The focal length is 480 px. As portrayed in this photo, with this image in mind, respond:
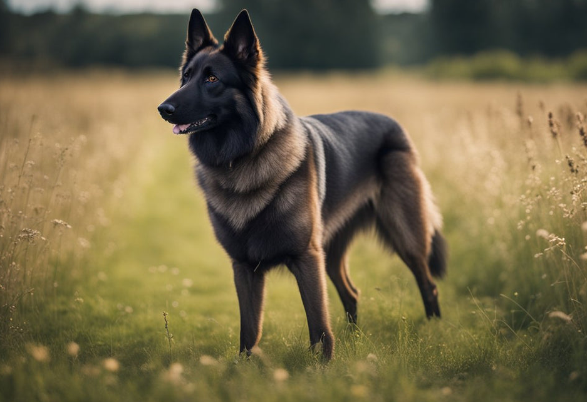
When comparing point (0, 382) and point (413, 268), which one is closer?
point (0, 382)

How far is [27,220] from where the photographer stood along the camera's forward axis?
14.9 ft

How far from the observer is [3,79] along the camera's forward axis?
12.8m

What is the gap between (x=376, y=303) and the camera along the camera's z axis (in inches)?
163

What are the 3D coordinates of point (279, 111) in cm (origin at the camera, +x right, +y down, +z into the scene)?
(-10, -62, 333)

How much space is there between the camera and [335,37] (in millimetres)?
45023

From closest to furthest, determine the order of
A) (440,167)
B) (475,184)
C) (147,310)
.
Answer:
(147,310)
(475,184)
(440,167)

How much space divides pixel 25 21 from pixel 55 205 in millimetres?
29436

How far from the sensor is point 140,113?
16.0 m

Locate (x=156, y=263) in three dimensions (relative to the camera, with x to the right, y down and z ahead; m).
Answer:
(-1.77, 0.81, 6.24)

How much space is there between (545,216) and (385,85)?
58.0 feet

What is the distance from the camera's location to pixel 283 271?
3.46m

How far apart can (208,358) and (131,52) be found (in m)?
53.2

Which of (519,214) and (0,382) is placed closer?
(0,382)

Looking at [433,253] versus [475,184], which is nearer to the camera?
[433,253]

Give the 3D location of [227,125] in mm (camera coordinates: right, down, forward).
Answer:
(-440, -503, 3223)

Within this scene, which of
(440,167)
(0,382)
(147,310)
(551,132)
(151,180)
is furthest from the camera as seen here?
(151,180)

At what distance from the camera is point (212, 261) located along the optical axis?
21.3ft

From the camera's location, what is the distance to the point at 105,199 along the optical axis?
6940 mm

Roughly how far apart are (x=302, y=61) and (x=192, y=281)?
42363mm

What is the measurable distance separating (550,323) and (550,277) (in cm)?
61

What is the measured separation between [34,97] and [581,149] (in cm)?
1136

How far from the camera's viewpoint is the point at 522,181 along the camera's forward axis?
210 inches
